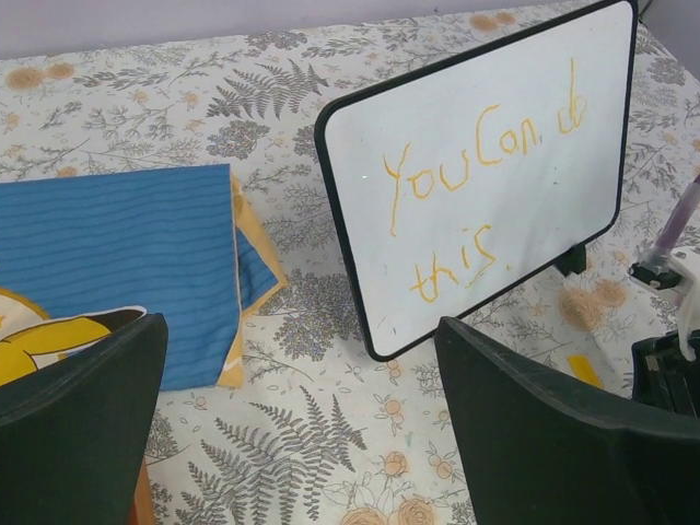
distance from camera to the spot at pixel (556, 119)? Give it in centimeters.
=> 39 cm
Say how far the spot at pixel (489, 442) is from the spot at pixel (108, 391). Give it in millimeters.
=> 87 mm
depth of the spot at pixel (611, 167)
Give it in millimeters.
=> 450 mm
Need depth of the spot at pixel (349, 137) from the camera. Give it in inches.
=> 12 in
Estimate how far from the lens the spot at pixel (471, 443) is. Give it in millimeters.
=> 121 mm
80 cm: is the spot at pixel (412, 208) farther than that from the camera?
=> No
